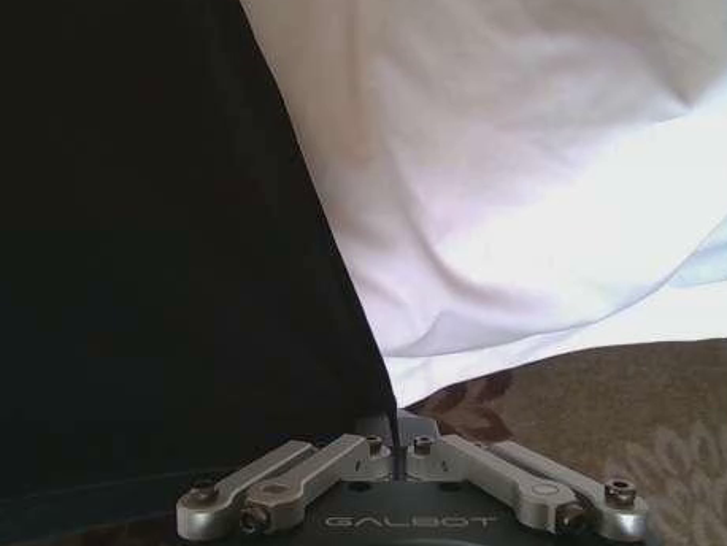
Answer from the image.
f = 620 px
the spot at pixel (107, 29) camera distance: 28 cm
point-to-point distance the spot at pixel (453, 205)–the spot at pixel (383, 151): 4 cm
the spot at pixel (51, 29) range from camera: 28 cm
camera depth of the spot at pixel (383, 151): 28 cm
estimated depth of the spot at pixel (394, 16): 29 cm
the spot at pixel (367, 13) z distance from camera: 29 cm
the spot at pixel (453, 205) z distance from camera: 29 cm
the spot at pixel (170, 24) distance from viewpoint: 29 cm
